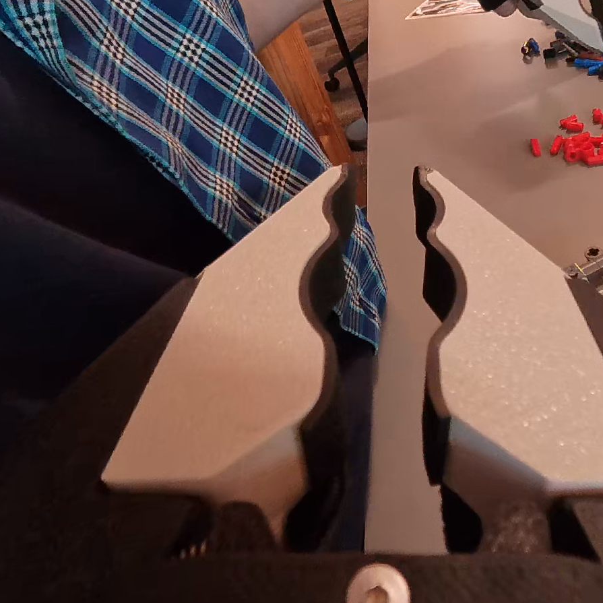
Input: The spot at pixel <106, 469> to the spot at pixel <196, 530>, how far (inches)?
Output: Between the spot at pixel <106, 469> and the spot at pixel <196, 530>, the distance is 0.5 in.
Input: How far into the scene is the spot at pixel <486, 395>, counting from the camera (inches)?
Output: In camera coordinates, the spot at pixel <486, 395> has a depth of 2.9 in.
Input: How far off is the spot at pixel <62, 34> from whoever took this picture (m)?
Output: The z-distance from the camera to the spot at pixel <62, 34> is 0.198 m.
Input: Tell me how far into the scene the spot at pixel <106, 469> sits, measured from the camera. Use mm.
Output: The spot at pixel <106, 469> is at a depth of 72 mm.
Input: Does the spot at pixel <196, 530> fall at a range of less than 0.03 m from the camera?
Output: No
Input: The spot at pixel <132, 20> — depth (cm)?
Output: From the lens, the spot at pixel <132, 20> is about 21.4 cm away.
